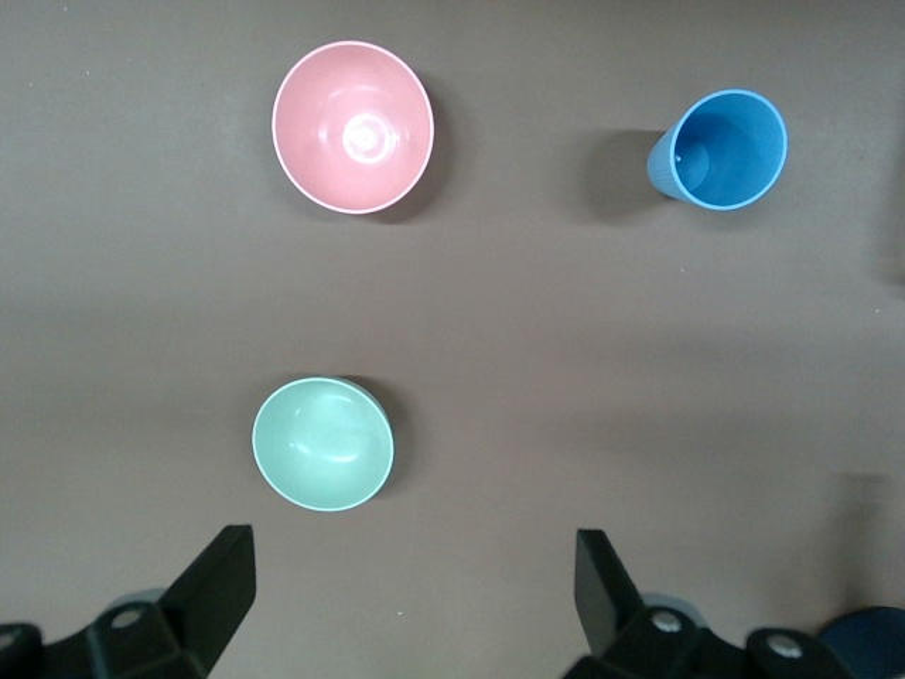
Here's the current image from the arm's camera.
To put the blue cup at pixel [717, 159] dead centre, is aiming the camera a bit more to the left the correct fix?
[A] yes [B] no

B

To protect a centred gripper from the blue cup, on which side should a bumper pad go, right or left?
[A] left [B] right

B

